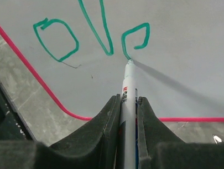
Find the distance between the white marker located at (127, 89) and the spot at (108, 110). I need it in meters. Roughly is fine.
0.03 m

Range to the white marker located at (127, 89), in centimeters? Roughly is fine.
15 cm

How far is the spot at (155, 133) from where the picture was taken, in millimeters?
89 mm

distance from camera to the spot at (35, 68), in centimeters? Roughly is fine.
23 cm

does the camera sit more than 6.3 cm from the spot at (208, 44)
yes

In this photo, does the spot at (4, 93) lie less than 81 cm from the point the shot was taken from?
yes

